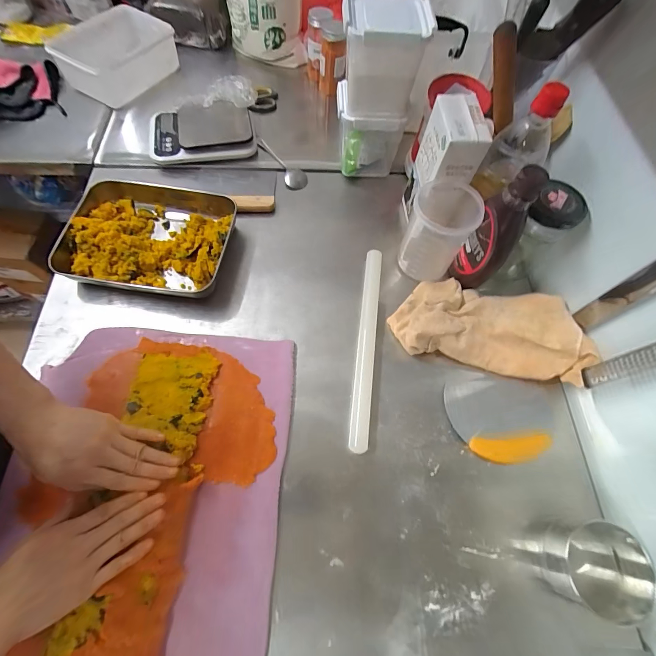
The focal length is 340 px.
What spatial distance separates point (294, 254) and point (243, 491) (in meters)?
0.38

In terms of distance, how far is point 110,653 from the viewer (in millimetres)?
337

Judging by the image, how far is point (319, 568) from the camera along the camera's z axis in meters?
0.41

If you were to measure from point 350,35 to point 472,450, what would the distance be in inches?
23.48

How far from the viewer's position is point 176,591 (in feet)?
1.27

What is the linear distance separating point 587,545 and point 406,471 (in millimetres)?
250

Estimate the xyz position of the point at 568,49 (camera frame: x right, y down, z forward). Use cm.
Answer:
(34.5, -39.8, 48.6)

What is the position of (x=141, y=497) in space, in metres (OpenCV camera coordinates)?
(-0.215, 0.196, 0.391)

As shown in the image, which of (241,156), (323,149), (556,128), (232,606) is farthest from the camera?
(323,149)

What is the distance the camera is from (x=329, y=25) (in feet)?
2.23

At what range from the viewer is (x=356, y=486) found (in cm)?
44.5

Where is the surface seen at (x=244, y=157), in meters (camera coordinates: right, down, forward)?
(-0.165, -0.336, 0.670)

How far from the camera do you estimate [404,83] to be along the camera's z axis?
518 millimetres

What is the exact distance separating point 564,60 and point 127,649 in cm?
92.1

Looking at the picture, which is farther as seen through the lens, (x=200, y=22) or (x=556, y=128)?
(x=200, y=22)

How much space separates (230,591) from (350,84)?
71.5 centimetres

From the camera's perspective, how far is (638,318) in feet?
1.38

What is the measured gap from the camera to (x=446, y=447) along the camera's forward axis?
18.55 inches

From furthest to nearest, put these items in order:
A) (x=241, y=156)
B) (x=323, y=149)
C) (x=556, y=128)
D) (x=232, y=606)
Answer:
(x=323, y=149) > (x=241, y=156) > (x=556, y=128) > (x=232, y=606)

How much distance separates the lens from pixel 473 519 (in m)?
0.43

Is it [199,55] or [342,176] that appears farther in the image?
[199,55]

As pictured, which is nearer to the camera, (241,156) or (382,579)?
(382,579)

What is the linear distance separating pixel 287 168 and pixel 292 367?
41.3cm
